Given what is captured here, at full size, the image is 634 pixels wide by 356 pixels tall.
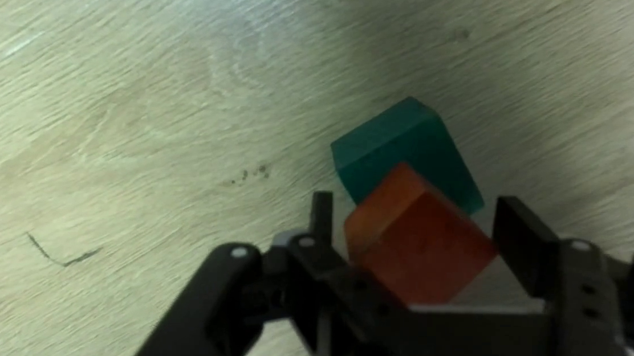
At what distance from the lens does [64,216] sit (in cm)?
24.3

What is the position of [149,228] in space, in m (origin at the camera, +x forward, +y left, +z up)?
(0.246, 0.097, -0.029)

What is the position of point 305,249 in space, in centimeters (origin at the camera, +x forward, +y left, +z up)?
(11.7, 0.3, -2.0)

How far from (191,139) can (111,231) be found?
0.075 m

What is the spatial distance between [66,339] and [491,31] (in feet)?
1.021

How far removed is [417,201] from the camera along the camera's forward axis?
0.489 feet

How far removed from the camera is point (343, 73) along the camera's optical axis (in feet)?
0.723

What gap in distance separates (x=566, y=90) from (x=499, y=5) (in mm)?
61

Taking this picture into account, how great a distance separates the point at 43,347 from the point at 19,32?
0.192m

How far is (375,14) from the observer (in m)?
0.211

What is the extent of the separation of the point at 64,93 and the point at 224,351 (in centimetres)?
18.9

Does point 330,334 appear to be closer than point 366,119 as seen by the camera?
Yes

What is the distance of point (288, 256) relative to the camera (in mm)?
117

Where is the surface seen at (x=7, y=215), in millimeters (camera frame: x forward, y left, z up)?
(242, 174, -21)

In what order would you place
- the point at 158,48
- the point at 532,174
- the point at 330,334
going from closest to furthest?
1. the point at 330,334
2. the point at 158,48
3. the point at 532,174

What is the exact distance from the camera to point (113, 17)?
21.0 centimetres

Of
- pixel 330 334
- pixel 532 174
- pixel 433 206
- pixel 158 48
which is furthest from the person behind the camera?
pixel 532 174

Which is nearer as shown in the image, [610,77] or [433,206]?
[433,206]

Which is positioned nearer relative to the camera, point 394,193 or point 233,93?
point 394,193

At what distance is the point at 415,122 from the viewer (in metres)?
0.174

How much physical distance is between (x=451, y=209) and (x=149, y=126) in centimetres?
16.3

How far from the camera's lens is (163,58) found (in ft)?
0.709

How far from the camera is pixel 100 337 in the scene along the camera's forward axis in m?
0.270
